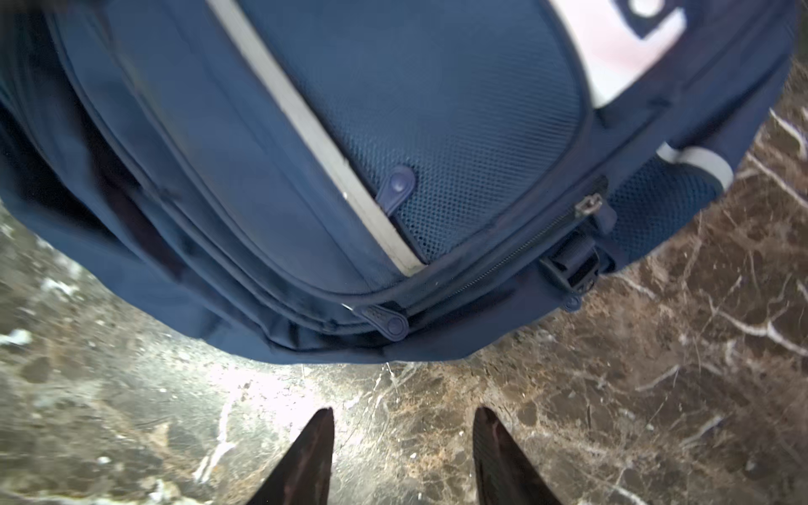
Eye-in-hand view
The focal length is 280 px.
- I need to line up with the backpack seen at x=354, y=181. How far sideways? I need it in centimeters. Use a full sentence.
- In the left-right direction, the backpack seen at x=354, y=181 is displaced from the claw by 2.1 cm to the left.
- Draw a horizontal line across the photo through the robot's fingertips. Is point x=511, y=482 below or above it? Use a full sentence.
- In the photo, point x=511, y=482 is below the robot's fingertips.
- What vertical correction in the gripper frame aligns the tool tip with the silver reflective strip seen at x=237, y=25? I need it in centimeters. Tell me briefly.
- It's 11.7 cm up.
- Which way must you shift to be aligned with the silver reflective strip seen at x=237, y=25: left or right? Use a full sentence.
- In the photo, the silver reflective strip seen at x=237, y=25 is found to the left of the gripper.
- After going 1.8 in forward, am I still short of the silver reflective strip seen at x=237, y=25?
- yep
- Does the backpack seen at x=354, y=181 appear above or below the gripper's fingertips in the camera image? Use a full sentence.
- The backpack seen at x=354, y=181 appears above the gripper's fingertips in the camera image.
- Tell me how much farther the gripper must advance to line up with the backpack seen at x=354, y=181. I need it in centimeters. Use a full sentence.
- Along where the gripper points, the separation between its tips and the backpack seen at x=354, y=181 is 6.3 cm.
